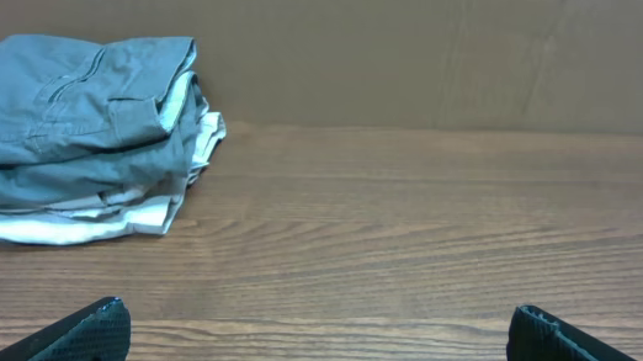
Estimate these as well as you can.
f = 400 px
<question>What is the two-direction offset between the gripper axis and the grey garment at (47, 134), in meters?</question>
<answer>left 0.23 meters, then down 0.04 meters</answer>
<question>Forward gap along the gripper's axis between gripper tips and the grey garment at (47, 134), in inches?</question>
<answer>10 inches</answer>
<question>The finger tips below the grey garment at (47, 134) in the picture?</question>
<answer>yes</answer>
